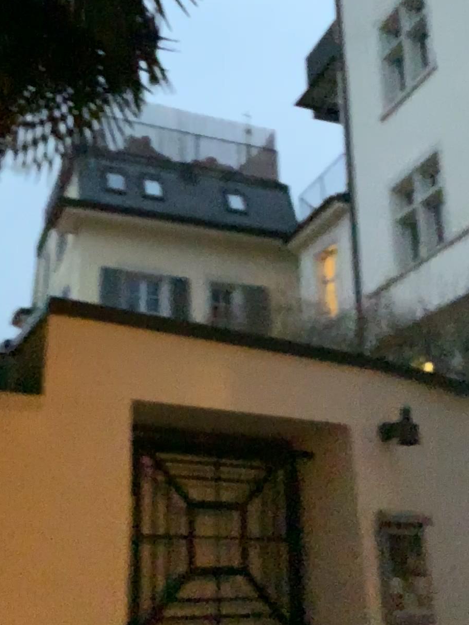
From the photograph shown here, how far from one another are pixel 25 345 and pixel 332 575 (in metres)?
2.14

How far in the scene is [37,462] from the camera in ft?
11.7

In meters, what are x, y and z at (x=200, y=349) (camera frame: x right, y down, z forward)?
(-0.17, 0.19, 4.22)

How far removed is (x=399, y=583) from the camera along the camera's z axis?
4.47 m

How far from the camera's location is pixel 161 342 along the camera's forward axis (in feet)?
13.5

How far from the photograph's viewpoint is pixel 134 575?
415 cm

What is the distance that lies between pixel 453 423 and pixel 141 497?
1885mm

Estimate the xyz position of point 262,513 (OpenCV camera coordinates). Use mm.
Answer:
(157, 1116, 4667)

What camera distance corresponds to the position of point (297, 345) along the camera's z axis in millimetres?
4679

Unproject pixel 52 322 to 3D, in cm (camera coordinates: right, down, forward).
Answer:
(-84, 5, 387)

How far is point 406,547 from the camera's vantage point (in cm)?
454

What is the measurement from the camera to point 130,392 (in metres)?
3.90

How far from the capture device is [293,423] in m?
4.57

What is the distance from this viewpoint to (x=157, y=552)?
4267mm
